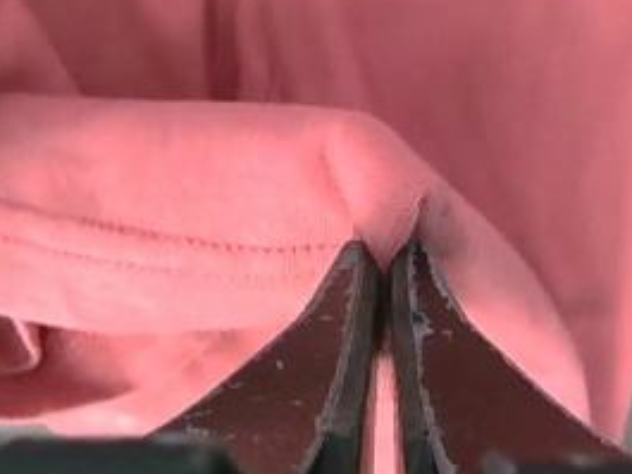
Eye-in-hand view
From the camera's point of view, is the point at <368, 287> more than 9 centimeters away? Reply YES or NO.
YES.
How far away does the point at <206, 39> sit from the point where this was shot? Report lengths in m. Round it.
About 0.23 meters.
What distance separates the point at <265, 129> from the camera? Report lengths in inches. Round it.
Approximately 6 inches.
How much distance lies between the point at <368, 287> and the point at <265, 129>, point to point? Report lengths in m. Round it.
0.05 meters or so.
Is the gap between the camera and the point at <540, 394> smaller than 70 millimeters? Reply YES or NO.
NO.
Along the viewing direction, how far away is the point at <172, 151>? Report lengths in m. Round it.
Its depth is about 0.16 meters.
